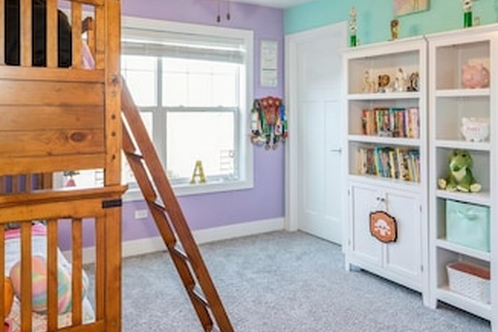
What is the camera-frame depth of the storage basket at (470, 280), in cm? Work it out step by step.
Edge pixels: (447, 282), (490, 282)
Actual size across the view: about 28.2 cm
Size in the image = 490 - 447 = 43 px
Focal length: about 430 px
Depth = focal length * actual size / size in the image = 430 * 28.2 / 43 = 282.0 cm
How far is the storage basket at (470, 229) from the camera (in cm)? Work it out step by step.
Edge pixels: (467, 202), (467, 248)
Actual size across the view: about 29.2 cm
Size in the image = 248 - 202 = 46 px
Depth = focal length * actual size / size in the image = 430 * 29.2 / 46 = 273.0 cm
